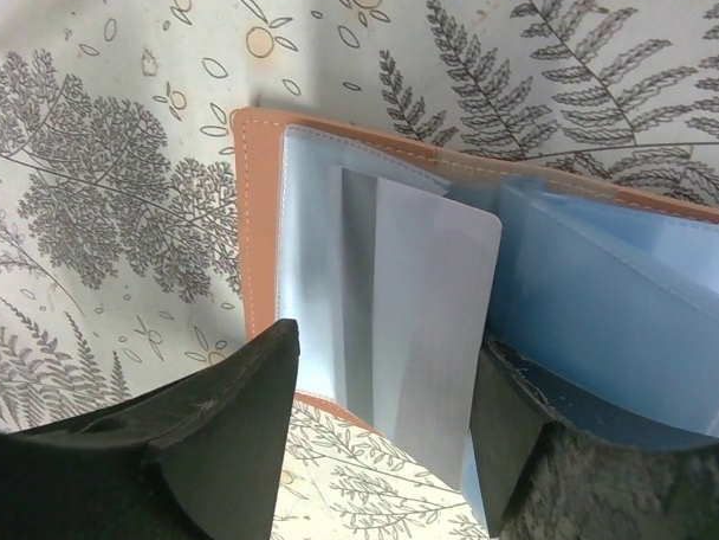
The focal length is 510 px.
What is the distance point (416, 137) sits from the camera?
0.441ft

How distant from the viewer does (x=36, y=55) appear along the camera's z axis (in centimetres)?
17.5

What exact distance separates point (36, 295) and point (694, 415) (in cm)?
25.4

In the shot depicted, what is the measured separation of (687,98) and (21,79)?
20.6 cm

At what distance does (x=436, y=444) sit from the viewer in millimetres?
147

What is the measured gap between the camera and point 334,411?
0.187 m

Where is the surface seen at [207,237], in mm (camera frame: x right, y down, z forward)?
(-52, -11, 178)

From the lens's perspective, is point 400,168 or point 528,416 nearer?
point 528,416

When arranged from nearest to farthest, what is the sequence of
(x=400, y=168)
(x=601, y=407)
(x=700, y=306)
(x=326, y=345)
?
(x=601, y=407) < (x=700, y=306) < (x=400, y=168) < (x=326, y=345)

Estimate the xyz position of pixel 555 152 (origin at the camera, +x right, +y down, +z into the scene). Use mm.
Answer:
(47, -28, 121)

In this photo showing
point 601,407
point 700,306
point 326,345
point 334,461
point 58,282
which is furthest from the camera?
point 58,282

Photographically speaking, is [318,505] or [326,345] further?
[318,505]

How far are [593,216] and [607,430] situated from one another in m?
0.056

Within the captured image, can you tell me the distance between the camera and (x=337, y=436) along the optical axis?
194 millimetres

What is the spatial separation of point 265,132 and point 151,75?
0.141ft

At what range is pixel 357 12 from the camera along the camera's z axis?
0.127 m

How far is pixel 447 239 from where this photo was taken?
12.2 centimetres

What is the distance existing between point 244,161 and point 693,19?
12.0 cm

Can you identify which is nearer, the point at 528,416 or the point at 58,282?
the point at 528,416

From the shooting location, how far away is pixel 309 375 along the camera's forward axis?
6.90 inches

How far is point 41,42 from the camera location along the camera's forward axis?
0.172 metres

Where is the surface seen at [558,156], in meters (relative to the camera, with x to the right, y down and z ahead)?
(0.048, -0.027, 0.122)

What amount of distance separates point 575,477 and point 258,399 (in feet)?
0.212
